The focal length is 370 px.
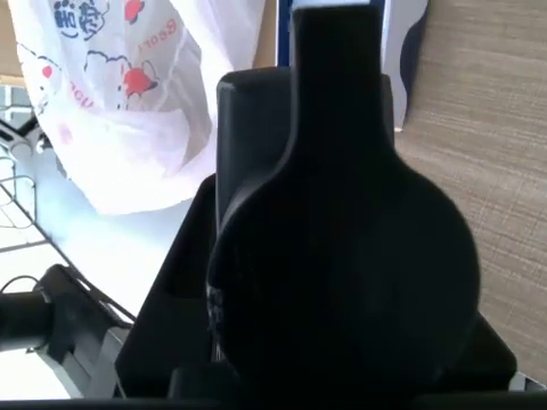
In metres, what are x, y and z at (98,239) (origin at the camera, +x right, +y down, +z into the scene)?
(-1.033, 0.206, 2.142)

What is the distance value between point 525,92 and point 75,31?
1.411 feet

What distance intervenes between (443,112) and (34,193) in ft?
10.389

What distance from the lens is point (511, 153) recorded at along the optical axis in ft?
0.845

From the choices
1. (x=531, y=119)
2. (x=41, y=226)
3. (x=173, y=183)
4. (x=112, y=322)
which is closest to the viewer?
(x=531, y=119)

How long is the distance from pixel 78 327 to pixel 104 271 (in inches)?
69.71

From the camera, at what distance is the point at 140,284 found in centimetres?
189.6

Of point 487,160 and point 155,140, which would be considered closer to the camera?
point 487,160

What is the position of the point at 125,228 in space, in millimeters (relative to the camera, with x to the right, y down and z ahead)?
(-782, 124, 1930)

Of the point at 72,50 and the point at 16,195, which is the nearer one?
the point at 72,50

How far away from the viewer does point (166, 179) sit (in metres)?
0.393

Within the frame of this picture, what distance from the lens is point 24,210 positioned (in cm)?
273.2

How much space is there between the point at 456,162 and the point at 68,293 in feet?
1.793

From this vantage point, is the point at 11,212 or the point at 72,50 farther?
the point at 11,212

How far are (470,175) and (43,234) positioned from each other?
10.252 feet

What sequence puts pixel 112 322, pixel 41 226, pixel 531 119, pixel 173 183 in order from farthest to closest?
pixel 41 226
pixel 112 322
pixel 173 183
pixel 531 119

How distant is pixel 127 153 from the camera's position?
1.429ft

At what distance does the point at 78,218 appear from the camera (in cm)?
229.3

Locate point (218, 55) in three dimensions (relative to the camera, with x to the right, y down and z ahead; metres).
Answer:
(-0.048, -0.129, 0.317)

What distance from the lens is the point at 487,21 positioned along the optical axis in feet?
0.848

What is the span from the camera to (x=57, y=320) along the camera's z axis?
1.807ft

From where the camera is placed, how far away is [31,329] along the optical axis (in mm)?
532

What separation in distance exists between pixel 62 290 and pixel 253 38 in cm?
46.8
